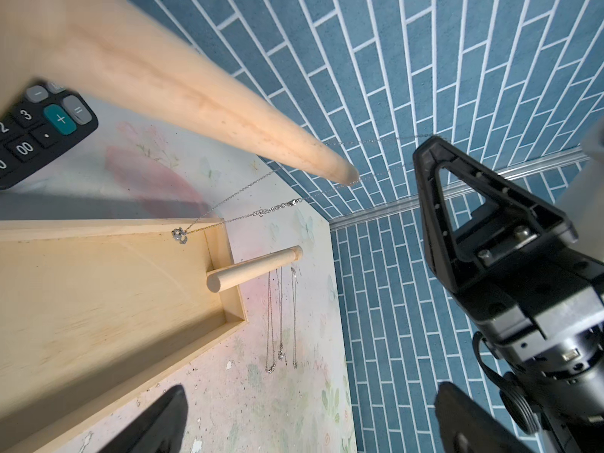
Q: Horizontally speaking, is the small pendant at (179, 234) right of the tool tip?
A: no
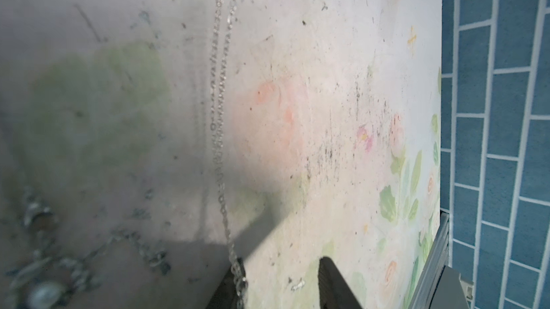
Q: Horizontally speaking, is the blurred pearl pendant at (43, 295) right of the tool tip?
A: no
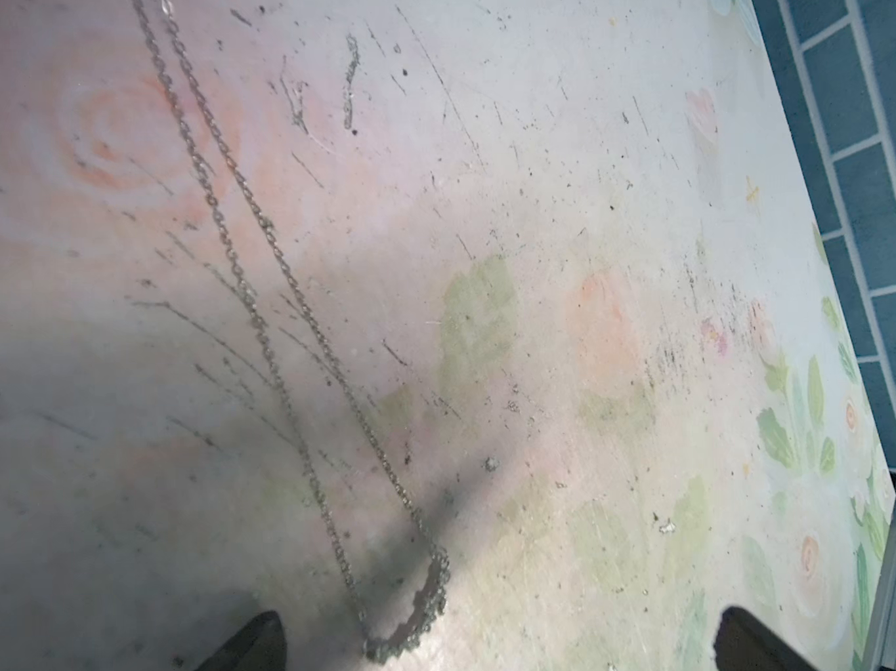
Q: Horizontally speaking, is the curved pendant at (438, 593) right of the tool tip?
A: no
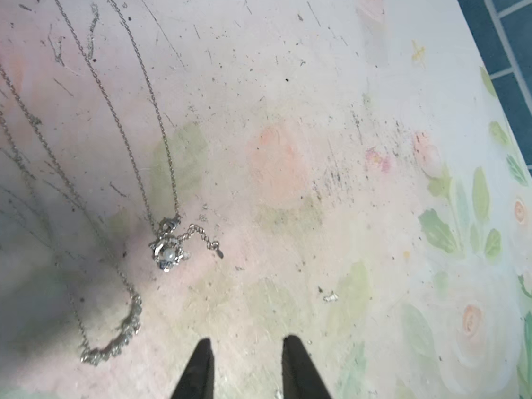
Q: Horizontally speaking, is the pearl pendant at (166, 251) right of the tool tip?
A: no
